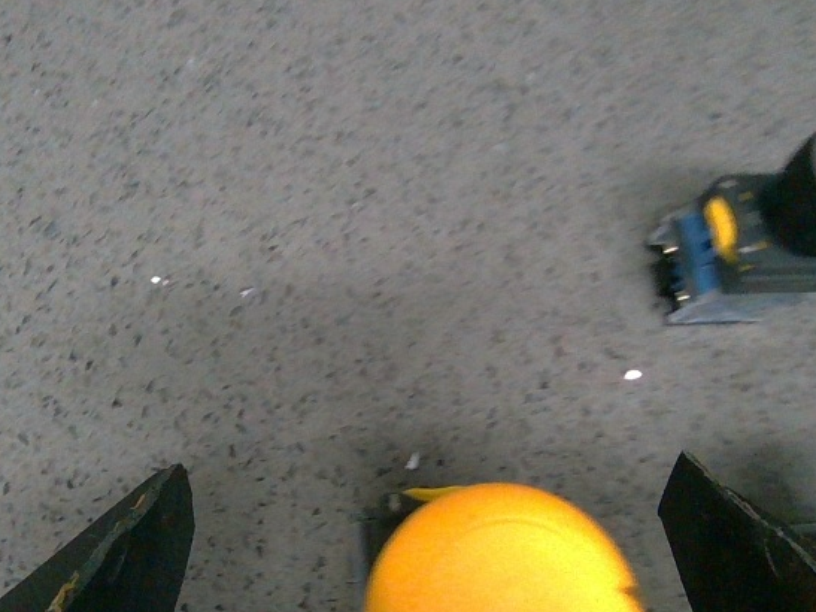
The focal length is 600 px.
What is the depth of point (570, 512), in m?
0.086
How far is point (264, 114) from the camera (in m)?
0.189
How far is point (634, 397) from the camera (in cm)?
17.0
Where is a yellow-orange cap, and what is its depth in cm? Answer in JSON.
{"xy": [503, 600], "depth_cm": 7.6}
